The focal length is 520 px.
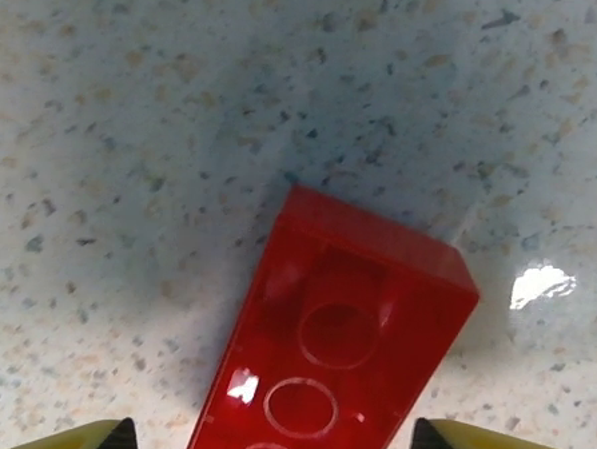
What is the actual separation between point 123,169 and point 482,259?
2.75 inches

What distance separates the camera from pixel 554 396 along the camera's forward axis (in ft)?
0.348

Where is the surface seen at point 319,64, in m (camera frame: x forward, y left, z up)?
(0.090, -0.003, 0.027)

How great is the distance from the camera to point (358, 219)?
8.9cm

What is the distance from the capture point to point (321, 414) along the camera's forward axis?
0.287 feet

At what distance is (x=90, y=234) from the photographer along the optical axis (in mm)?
105

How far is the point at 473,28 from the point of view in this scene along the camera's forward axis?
8.6cm

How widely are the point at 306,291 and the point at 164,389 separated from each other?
0.055m

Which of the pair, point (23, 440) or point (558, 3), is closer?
point (558, 3)

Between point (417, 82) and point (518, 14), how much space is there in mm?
18

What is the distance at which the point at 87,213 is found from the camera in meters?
0.104

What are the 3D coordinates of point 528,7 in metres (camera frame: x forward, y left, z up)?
(0.084, -0.035, 0.033)

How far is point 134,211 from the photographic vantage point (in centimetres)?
10.2

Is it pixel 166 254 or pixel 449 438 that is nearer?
pixel 449 438

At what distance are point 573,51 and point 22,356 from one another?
0.127 m

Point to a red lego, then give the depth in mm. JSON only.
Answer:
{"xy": [325, 382], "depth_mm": 86}

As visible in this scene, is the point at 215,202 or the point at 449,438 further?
the point at 215,202

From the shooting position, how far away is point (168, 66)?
0.304 feet
